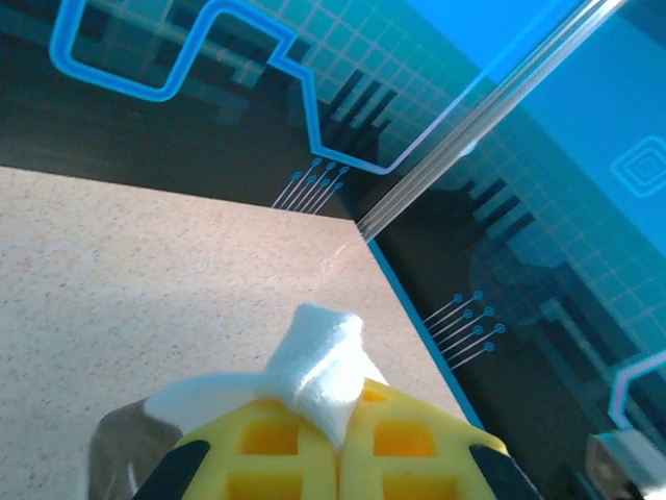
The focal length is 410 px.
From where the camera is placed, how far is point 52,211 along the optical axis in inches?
18.53

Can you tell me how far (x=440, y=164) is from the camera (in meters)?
0.843

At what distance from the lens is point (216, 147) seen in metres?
0.588

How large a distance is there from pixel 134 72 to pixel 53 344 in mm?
300

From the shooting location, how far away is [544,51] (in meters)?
0.697

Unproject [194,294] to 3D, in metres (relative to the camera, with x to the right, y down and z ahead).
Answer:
(-0.181, 0.058, 0.526)

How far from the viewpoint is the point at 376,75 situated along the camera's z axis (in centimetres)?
61.0

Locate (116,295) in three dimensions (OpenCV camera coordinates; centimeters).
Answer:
(-24.6, 5.2, 45.7)

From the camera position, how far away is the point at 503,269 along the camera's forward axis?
761 mm

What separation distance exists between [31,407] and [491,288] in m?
0.711

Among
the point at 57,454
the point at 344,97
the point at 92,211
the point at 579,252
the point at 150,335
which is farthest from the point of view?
the point at 579,252

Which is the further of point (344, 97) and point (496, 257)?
point (496, 257)

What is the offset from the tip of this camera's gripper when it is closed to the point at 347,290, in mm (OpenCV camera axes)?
(25, 41, 657)

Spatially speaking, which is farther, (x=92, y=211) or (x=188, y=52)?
(x=92, y=211)

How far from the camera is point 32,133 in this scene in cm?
45.2

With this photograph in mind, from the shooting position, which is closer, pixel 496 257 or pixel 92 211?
pixel 92 211

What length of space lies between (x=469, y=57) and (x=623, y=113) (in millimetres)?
261

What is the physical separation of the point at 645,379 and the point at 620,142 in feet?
1.218

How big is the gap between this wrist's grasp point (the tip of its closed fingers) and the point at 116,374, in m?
0.391

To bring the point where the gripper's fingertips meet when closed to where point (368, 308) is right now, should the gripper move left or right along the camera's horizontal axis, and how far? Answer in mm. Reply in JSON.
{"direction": "right", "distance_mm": 66}

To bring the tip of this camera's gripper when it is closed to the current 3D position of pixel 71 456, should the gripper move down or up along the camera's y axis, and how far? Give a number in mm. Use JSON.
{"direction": "down", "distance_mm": 142}

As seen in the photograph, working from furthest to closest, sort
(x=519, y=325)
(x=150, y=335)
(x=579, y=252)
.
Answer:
1. (x=519, y=325)
2. (x=579, y=252)
3. (x=150, y=335)

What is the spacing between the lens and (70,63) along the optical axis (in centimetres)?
41.3

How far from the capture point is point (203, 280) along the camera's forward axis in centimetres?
55.0

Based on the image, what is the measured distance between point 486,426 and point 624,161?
522 mm

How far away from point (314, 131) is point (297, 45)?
6.15 inches

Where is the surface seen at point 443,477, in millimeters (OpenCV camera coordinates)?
(16, 33, 57)
